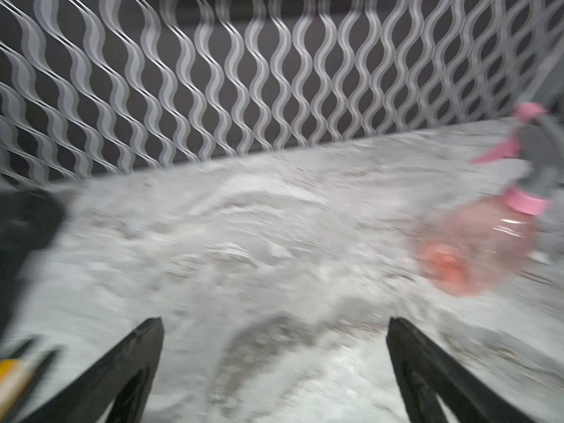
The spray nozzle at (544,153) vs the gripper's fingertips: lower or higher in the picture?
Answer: Higher
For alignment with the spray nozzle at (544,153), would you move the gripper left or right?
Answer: Right
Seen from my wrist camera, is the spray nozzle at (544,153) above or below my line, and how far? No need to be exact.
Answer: 29 millimetres up
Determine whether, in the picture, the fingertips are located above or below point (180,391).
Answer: Above
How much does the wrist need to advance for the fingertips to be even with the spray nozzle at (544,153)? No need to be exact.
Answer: 135 millimetres
